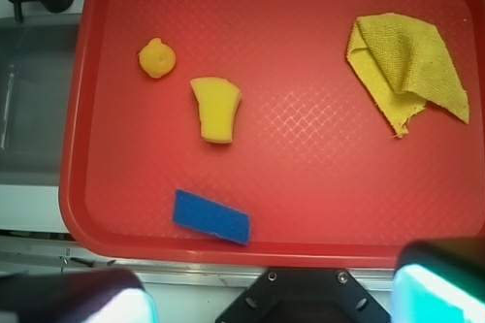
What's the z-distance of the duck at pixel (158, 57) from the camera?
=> 29.8 cm
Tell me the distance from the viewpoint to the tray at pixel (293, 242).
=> 29.3 cm
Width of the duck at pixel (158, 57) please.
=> 3.2 cm
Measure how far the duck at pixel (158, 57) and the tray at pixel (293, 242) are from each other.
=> 21.3 cm
